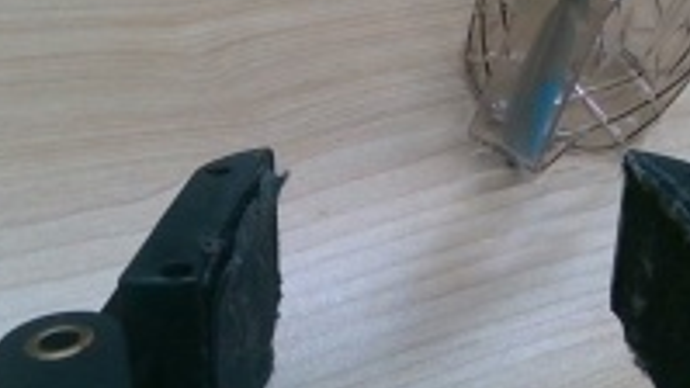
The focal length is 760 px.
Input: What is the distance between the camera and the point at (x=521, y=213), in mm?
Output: Roughly 224 mm.
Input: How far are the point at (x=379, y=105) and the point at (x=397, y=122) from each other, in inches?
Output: Just about 0.3 in.
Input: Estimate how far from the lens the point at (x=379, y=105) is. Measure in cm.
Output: It's about 24.2 cm away.
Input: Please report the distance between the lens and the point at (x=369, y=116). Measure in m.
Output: Somewhere near 0.238 m.
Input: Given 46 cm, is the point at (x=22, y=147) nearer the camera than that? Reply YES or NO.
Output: YES.
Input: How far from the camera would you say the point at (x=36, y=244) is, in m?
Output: I'd estimate 0.197 m.
